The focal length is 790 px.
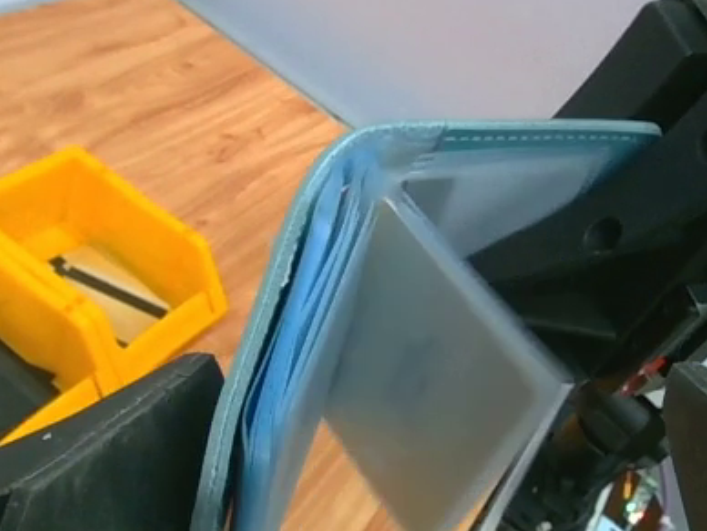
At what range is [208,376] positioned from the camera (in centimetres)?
14.6

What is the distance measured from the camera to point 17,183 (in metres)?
0.631

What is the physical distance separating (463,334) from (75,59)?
0.822 m

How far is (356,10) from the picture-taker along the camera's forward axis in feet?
3.194

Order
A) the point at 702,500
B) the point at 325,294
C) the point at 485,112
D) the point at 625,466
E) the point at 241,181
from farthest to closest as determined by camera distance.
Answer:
the point at 485,112 > the point at 241,181 > the point at 625,466 > the point at 325,294 > the point at 702,500

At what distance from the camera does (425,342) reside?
0.160 m

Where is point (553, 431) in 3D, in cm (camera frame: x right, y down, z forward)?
(18.5, 15.3, 71.0)

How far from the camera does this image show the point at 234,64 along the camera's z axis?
97.3 centimetres

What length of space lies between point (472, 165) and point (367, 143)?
0.092 feet

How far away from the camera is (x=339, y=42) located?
1010mm

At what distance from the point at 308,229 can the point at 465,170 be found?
4.4cm

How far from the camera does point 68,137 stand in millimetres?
791

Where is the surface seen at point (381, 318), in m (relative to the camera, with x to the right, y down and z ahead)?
(0.006, 0.011, 0.167)

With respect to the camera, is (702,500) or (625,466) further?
(625,466)

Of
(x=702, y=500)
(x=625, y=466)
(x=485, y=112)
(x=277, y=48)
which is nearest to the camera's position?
(x=702, y=500)

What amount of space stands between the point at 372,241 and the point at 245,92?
813 millimetres

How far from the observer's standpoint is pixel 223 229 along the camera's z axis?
782 mm

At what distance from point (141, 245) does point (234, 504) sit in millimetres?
559

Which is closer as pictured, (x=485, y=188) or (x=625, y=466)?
(x=485, y=188)

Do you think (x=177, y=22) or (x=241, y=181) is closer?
(x=241, y=181)

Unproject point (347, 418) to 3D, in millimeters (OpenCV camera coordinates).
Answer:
(-1, 35, 179)

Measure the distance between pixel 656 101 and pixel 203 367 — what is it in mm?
119

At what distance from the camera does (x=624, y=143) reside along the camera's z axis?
0.179m
